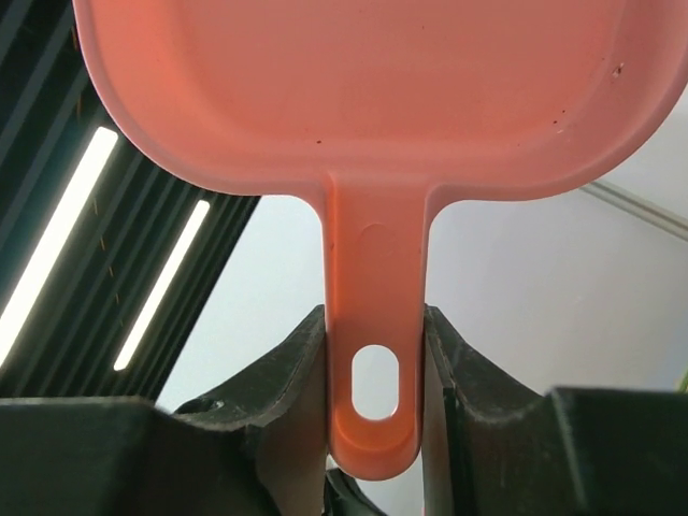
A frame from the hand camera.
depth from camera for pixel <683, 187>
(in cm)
71.3 cm
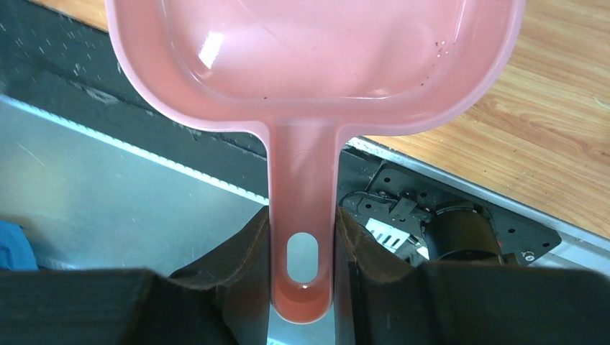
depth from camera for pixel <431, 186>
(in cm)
30.6 cm
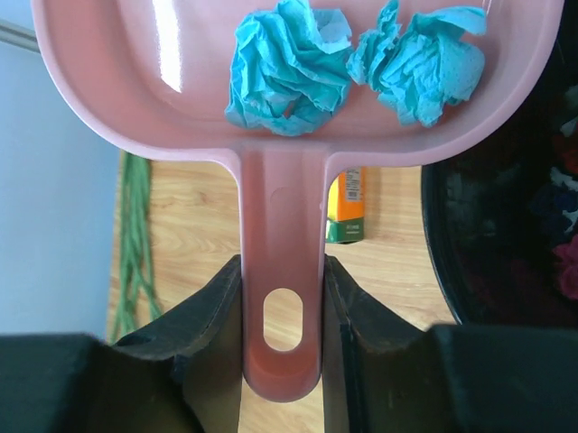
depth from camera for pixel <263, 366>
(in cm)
12.5 cm
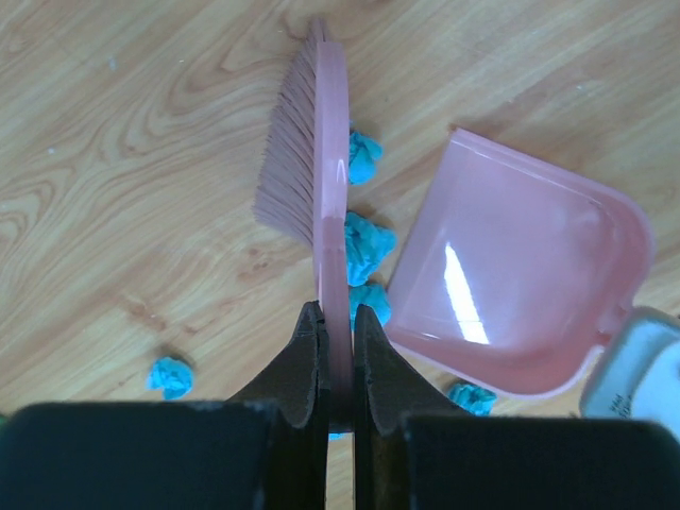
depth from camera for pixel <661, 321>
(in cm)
13.8 cm
